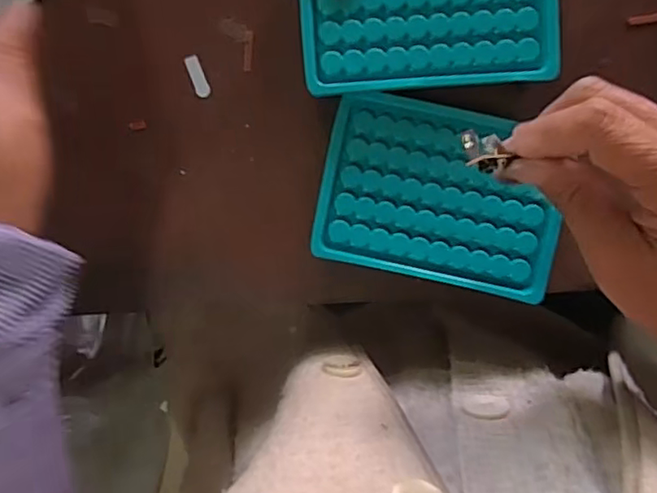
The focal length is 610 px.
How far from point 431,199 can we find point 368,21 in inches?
4.03

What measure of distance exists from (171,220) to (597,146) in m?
0.230

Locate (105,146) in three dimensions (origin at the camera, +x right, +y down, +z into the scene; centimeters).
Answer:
(-12.7, -5.7, 34.6)

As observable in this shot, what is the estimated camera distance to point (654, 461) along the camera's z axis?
0.865 ft

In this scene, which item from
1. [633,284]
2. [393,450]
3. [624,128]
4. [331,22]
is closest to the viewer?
[624,128]

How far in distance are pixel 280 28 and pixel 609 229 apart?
0.681ft

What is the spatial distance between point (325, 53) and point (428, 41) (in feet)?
0.181

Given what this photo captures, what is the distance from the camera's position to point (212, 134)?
1.144 ft

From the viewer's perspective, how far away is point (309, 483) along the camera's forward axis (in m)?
0.257

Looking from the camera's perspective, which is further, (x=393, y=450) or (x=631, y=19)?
(x=631, y=19)

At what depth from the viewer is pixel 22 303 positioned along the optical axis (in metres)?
0.260

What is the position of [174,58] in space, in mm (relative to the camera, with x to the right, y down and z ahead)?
(-88, -107, 346)

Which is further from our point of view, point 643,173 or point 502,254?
point 502,254

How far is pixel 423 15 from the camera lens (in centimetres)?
32.3

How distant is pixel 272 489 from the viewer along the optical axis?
10.10 inches

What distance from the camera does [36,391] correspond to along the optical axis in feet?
0.938

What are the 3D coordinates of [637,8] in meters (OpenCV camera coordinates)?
(0.173, -0.133, 0.338)

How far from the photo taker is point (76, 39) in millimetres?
343

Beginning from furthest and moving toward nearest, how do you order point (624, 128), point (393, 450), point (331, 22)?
point (331, 22) > point (393, 450) > point (624, 128)

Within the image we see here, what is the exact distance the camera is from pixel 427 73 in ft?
1.071

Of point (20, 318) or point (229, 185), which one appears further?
point (229, 185)

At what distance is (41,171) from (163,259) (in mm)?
98

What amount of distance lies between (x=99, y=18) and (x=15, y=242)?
156 mm
